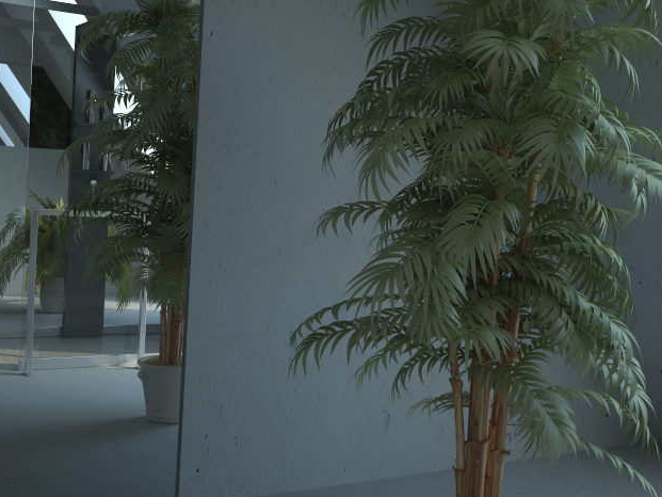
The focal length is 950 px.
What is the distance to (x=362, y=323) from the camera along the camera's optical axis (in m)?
2.17

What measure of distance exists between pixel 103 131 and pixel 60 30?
320mm

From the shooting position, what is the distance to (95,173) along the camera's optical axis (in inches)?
114

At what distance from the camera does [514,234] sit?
2315 mm

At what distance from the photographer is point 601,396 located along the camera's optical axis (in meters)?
2.36

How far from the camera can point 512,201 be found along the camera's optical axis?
7.46 feet

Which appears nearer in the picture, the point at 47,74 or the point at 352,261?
the point at 47,74

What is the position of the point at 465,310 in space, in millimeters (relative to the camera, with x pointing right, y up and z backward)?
(306, -142, -2142)

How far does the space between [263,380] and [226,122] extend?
2.89 feet

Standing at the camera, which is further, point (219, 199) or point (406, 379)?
point (406, 379)

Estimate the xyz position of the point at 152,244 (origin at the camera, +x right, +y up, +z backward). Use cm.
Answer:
(-56, 1, -301)

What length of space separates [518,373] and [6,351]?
1.52 m

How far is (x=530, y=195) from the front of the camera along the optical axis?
7.56 ft

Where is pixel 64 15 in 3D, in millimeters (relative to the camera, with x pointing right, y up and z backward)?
(-786, 688, -2810)

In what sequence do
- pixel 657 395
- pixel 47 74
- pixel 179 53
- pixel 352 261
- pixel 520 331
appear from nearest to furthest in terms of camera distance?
pixel 520 331
pixel 47 74
pixel 179 53
pixel 352 261
pixel 657 395

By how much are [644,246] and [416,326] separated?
174 cm

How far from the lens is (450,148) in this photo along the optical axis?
7.68 ft

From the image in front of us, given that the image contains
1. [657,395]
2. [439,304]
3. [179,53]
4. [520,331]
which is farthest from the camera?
[657,395]

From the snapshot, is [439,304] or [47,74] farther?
[47,74]

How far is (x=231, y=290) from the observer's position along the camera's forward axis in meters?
3.15

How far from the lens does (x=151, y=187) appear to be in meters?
2.99

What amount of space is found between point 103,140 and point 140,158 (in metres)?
0.13

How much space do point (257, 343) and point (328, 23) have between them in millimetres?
1121
